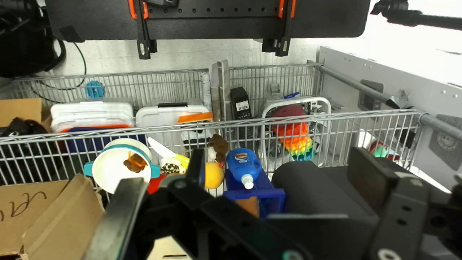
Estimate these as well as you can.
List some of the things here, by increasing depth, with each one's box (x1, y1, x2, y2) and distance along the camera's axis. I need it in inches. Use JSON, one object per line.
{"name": "cardboard box", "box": [0, 174, 104, 260], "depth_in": 21.1}
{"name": "blue plastic bin", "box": [223, 169, 285, 218], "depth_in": 23.0}
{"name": "blue plastic bottle", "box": [226, 148, 262, 189], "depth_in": 23.5}
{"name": "white and teal pot", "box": [84, 138, 160, 194], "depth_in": 23.9}
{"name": "brown plush toy", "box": [123, 153, 147, 173], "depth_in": 24.1}
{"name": "brown plush toy", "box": [208, 134, 229, 166], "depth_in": 24.5}
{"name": "cardboard box", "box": [0, 98, 52, 133], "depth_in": 37.2}
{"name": "metal wire basket", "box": [0, 64, 422, 185], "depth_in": 46.3}

